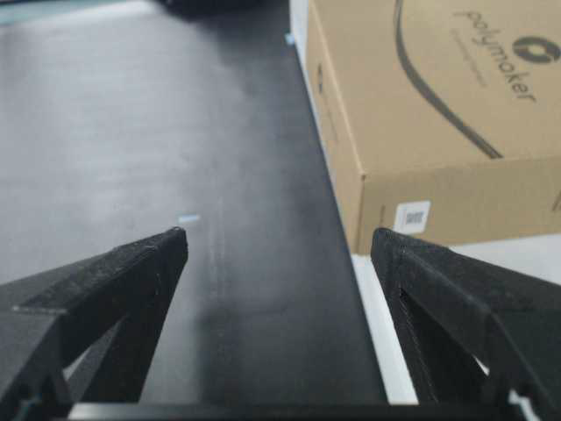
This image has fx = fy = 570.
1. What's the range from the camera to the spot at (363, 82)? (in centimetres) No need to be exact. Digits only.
40
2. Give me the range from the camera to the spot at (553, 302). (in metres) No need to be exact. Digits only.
0.09
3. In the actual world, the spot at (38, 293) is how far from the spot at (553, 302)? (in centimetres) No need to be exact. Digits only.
9
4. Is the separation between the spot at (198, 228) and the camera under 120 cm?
Yes.
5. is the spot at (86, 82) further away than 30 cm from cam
Yes.
